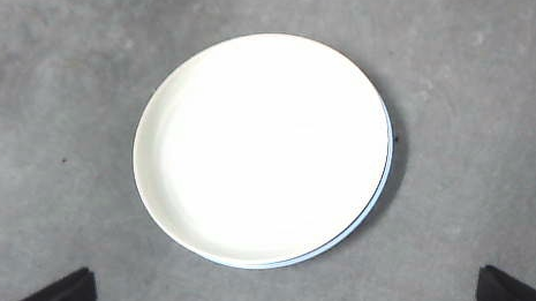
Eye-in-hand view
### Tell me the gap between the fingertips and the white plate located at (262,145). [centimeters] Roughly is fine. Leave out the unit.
32

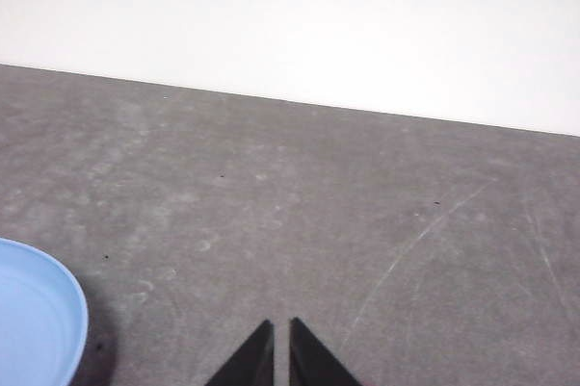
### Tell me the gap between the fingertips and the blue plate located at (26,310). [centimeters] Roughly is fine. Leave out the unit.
21

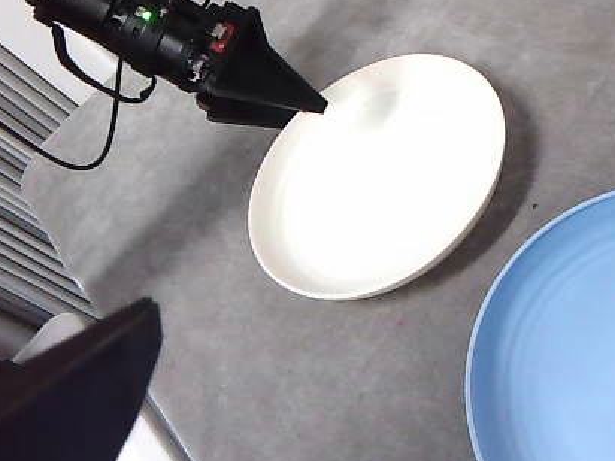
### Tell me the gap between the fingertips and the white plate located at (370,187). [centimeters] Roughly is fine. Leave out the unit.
36

